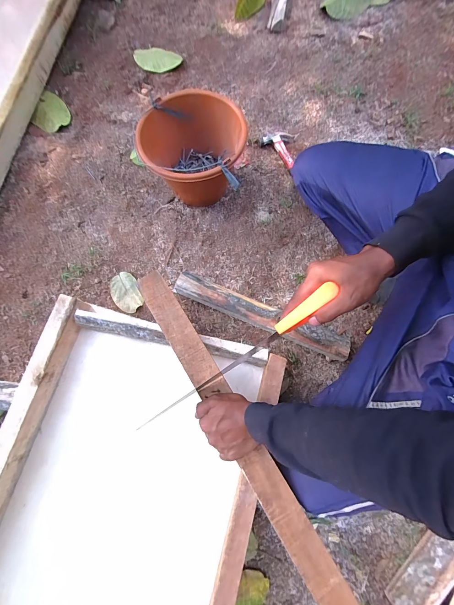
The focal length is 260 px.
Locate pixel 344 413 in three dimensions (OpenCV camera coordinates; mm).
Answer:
(132, 124, 297)

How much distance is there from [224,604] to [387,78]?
139.1 centimetres

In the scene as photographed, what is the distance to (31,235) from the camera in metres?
0.721

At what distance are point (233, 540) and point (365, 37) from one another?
1.468m

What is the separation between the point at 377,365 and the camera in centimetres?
42.9

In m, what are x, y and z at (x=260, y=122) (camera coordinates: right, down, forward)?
(0.104, -0.559, 0.822)

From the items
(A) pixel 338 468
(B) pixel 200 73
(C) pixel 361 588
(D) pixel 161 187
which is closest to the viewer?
(A) pixel 338 468

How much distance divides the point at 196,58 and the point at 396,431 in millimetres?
1182

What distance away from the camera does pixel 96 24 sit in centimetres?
94.1

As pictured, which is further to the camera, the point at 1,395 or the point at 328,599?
the point at 1,395

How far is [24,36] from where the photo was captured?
101.5 cm

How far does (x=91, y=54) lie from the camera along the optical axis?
0.924 m

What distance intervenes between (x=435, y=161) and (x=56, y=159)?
93.3 cm

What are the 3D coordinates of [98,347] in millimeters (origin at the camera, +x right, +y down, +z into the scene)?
(-300, 105, 619)

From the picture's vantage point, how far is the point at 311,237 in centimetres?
70.7

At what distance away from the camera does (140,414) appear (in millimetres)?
627

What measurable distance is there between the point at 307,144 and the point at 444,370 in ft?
2.331

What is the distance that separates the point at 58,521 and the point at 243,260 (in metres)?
0.687

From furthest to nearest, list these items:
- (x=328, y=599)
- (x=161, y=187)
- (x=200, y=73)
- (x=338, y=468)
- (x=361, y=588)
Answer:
(x=200, y=73), (x=161, y=187), (x=361, y=588), (x=328, y=599), (x=338, y=468)

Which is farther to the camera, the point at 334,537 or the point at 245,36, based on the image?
the point at 245,36

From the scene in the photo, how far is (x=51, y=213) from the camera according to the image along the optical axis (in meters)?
0.738

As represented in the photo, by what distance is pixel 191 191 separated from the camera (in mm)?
723

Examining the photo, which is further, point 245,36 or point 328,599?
point 245,36
